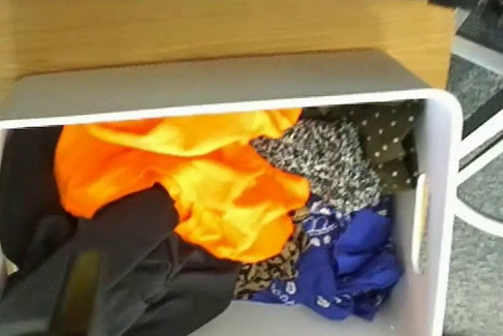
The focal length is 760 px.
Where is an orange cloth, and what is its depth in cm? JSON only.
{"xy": [190, 154], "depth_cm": 64.0}
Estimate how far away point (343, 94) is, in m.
0.582
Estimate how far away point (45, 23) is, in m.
0.718
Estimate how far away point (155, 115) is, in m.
0.582
